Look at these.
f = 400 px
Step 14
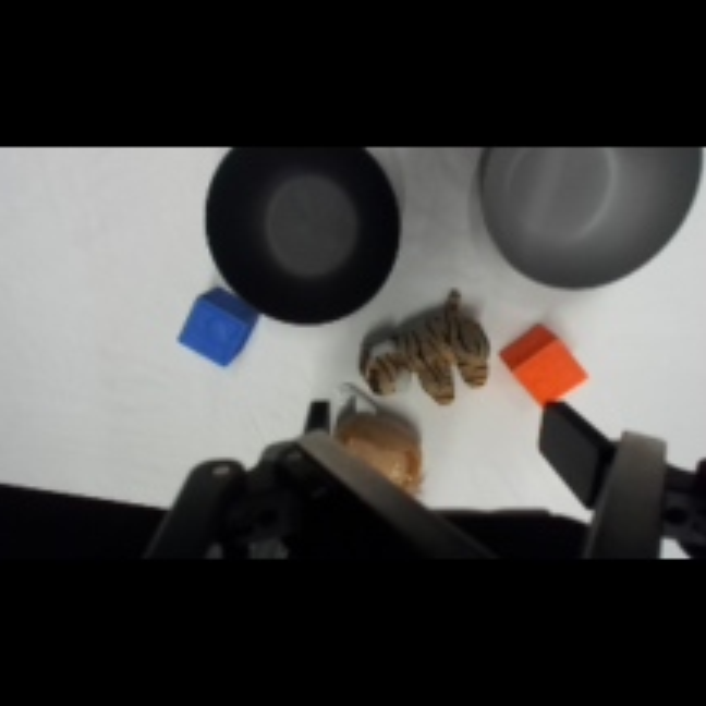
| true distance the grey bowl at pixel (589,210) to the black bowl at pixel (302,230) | 28.9 cm |
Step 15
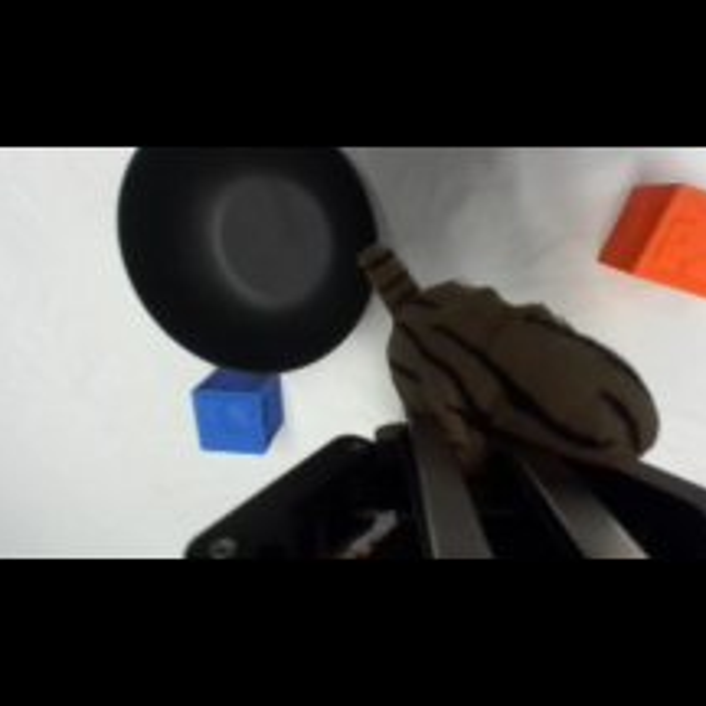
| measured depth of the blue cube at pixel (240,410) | 31.3 cm |
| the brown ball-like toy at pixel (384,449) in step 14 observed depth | 41.2 cm |
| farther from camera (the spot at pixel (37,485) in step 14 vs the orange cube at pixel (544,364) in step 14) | the spot at pixel (37,485) in step 14 |
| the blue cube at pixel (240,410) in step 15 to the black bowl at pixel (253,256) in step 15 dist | 12.4 cm |
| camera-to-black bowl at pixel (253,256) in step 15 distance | 32.2 cm |
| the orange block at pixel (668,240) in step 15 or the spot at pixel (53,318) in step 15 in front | the orange block at pixel (668,240) in step 15 |
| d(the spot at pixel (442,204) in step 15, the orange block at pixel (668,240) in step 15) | 14.3 cm |
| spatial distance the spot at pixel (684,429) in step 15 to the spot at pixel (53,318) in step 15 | 55.6 cm |
